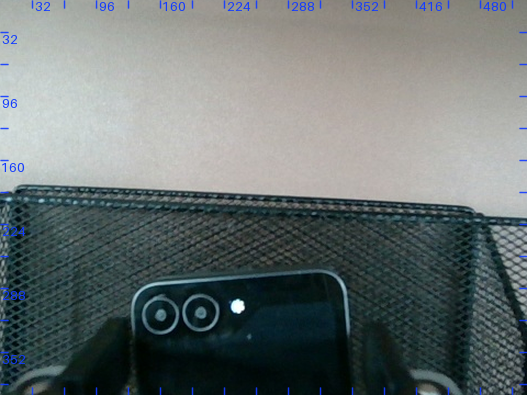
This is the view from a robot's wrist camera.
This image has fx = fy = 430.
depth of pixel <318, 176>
about 22.7 cm

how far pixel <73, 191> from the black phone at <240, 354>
about 13.8 cm

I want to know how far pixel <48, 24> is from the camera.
about 22.5 cm

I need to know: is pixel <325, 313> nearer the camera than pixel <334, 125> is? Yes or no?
yes

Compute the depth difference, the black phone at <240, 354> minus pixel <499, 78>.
about -8.1 cm

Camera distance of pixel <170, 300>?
about 14.1 cm

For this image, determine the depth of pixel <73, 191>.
about 22.8 cm

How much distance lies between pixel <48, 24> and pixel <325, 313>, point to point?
about 20.6 cm

